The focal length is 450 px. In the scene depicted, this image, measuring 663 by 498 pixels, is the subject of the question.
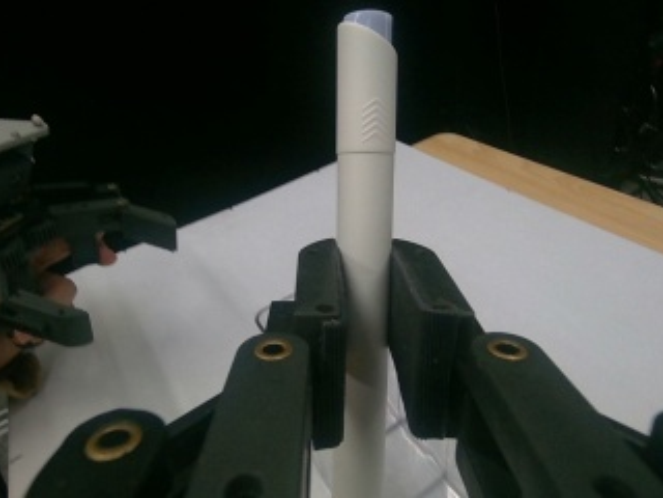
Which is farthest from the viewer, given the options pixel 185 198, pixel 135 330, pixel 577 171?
pixel 577 171

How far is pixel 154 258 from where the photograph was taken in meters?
0.466

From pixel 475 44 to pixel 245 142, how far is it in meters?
0.789

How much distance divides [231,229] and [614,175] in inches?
63.75

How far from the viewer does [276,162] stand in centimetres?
92.4

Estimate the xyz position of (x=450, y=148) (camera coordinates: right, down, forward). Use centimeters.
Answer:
(16.5, -14.0, 63.1)

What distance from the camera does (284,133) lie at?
91.5 centimetres

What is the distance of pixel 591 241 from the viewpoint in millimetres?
408

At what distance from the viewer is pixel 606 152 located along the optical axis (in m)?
1.524

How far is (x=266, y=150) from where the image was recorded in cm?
90.0

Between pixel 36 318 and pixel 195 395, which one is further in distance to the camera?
pixel 195 395

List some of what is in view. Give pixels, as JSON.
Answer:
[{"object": "white marker", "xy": [367, 208]}]

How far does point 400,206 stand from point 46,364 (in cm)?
36.7

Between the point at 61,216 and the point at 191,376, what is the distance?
0.481 ft

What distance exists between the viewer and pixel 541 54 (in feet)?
4.630

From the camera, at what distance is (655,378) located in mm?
293

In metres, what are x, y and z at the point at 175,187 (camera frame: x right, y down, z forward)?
(-0.286, -0.112, 0.811)

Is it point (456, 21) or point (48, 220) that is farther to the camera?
point (456, 21)
